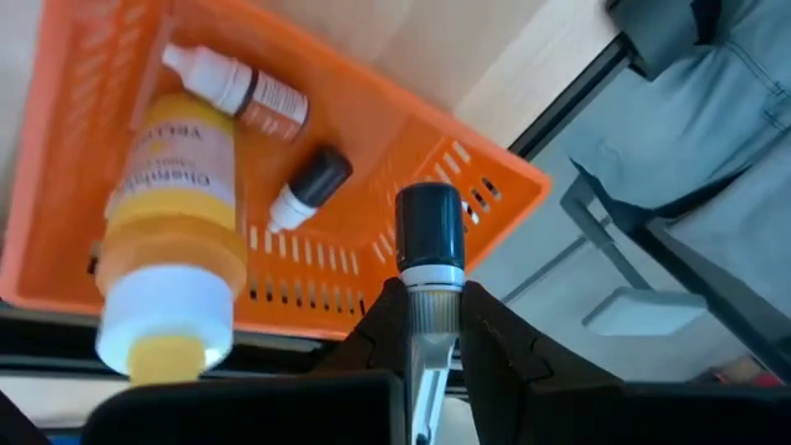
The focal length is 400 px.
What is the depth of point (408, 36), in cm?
15.6
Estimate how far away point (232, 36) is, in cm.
13.6
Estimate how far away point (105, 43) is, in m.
0.097
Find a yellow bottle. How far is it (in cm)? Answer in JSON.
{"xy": [167, 247], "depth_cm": 9.9}
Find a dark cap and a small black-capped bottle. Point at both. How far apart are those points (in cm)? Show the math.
Dark cap: at (430, 225), depth: about 10.4 cm
Small black-capped bottle: at (309, 186), depth: about 16.8 cm
Offset in the image plane: about 4.9 cm
Depth offset = 16.8 - 10.4 = 6.4 cm
Straight-line distance = sqrt(offset in the image plane^2 + depth offset^2) = sqrt(4.9^2 + 6.4^2) = 8.1 cm
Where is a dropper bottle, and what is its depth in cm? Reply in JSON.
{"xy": [241, 92], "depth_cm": 13.5}
